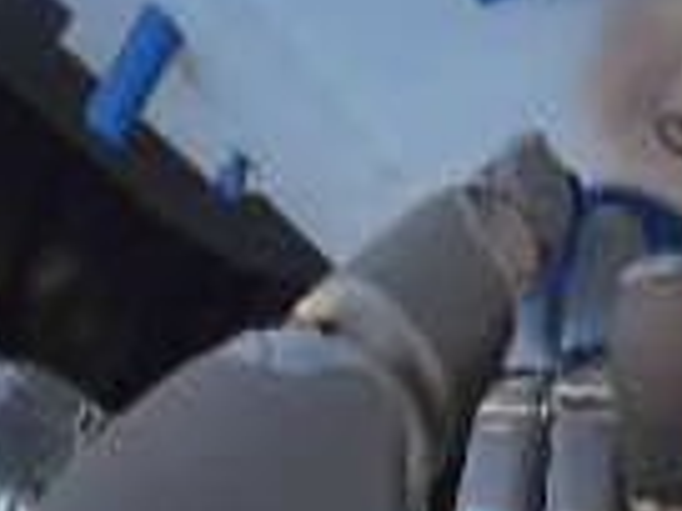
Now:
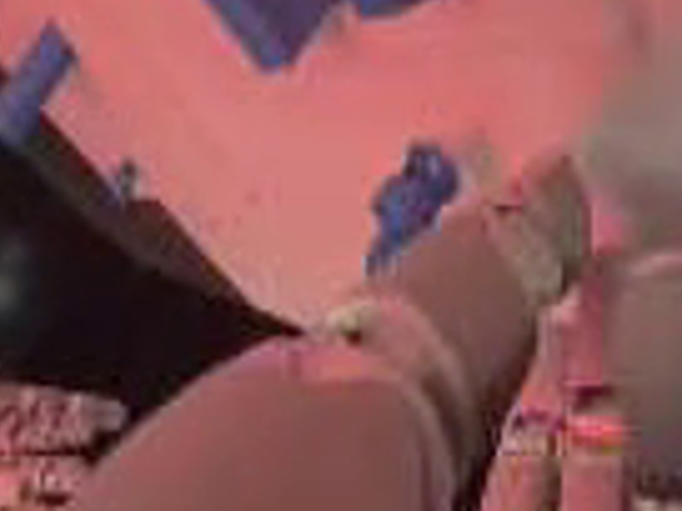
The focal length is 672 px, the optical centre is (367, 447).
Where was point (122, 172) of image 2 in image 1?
[232, 169]
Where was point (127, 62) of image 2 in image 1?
[253, 34]
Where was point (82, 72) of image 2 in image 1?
[191, 58]
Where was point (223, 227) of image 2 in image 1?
[351, 218]
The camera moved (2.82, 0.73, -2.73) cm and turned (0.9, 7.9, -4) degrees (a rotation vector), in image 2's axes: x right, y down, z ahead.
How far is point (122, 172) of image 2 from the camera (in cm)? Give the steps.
In image 1: (232, 169)
Lens distortion: too large to triangulate
Estimated depth ~ 27.5 cm
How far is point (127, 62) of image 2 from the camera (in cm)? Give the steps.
In image 1: (253, 34)
Lens distortion: too large to triangulate
Estimated depth ~ 20.5 cm
